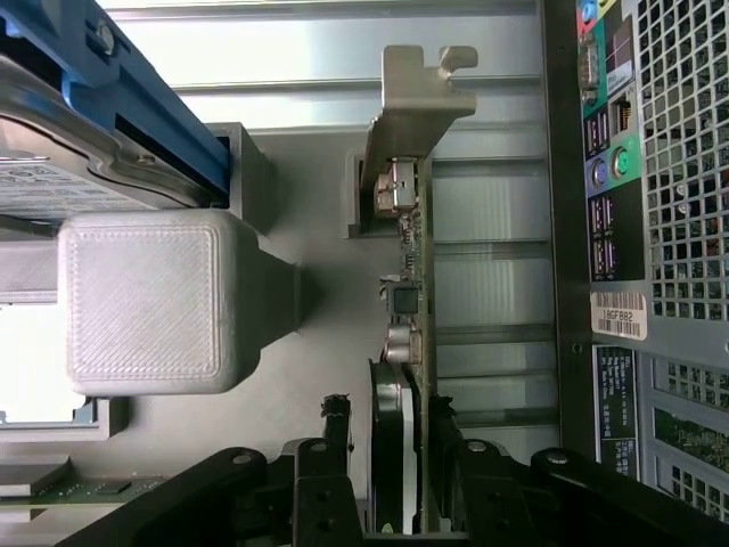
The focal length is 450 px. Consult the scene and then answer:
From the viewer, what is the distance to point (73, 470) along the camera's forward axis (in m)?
0.20

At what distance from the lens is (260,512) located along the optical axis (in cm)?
9.4

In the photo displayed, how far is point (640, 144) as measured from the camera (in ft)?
0.52

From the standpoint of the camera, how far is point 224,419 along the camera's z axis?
0.21 m

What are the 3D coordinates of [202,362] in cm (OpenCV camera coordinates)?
(-2.4, 1.2, 6.6)

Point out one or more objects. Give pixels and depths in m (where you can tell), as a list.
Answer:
- silvery-tan end bracket [416,97]: 0.088 m
- grey block [147,302]: 0.067 m
- gpu [414,262]

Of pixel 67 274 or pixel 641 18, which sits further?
pixel 641 18

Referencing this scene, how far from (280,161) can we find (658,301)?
0.16 m

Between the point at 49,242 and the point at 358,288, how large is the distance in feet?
0.47

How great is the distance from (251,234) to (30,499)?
0.18 m

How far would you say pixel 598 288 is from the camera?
0.623 feet

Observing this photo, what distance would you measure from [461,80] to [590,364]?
14.5 cm

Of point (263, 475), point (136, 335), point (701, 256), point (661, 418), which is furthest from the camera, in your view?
point (661, 418)

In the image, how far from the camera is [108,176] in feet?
0.40

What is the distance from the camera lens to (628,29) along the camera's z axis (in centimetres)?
16.3

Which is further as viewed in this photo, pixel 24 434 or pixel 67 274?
pixel 24 434

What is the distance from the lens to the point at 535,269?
21.4 cm

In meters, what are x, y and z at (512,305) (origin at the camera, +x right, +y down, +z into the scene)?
(0.071, 0.013, 0.214)
